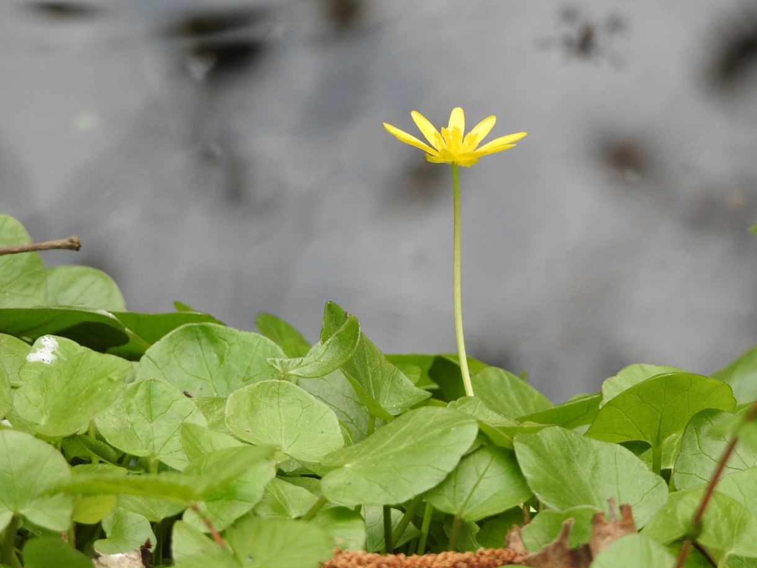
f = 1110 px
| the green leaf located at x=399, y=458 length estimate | 1.3 in |
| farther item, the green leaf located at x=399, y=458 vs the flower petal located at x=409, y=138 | The flower petal |
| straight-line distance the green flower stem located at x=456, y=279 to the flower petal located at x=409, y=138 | 1.6 in |
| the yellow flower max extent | 1.5 in |
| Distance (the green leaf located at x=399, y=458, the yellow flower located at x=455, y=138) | 4.4 in |
